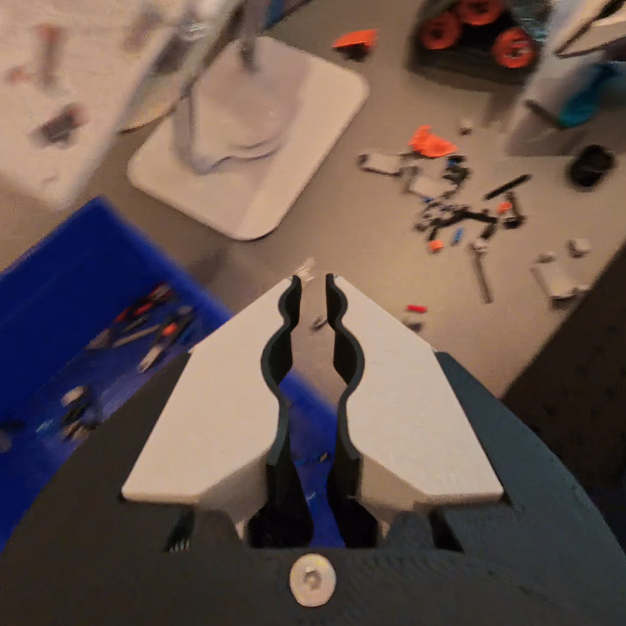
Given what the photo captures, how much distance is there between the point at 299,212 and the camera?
359mm

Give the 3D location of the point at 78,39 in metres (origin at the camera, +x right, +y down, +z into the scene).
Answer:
(-0.105, -0.123, 0.172)

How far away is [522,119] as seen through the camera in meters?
0.378

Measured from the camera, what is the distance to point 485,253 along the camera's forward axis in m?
0.335

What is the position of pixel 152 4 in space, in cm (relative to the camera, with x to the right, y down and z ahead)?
(-7.4, -14.3, 17.8)

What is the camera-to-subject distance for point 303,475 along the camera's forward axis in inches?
11.17

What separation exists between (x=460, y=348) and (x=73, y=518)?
29.7 cm

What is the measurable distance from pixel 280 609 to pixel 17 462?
35.0 centimetres

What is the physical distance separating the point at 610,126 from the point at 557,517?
455 millimetres

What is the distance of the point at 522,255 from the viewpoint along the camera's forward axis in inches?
13.10

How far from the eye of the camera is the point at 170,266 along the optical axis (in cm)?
23.2

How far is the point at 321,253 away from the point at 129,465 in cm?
29.1

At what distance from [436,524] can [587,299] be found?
1.059 feet

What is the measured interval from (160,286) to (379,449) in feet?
1.013

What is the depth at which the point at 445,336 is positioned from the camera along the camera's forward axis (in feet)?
1.031

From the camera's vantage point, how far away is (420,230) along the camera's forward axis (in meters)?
0.346

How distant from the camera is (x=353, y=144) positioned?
0.380m

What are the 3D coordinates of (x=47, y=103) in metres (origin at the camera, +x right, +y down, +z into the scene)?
(-0.119, -0.093, 0.171)
